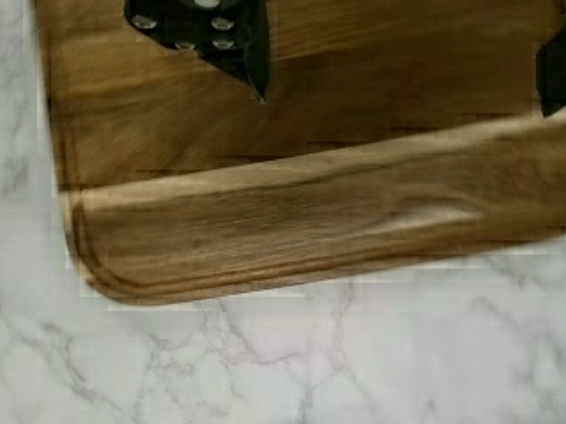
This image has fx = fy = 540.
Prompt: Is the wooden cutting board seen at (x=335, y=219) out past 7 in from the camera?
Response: Yes

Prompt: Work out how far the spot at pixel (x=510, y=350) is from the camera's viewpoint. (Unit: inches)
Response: About 14.9 in

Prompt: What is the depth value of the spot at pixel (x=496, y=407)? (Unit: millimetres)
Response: About 375 mm

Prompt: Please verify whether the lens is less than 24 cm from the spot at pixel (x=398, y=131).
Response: No

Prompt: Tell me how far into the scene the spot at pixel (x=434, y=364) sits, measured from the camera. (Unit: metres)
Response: About 0.379 m

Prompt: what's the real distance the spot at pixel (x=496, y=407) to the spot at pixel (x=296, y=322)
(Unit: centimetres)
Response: About 14.9 cm

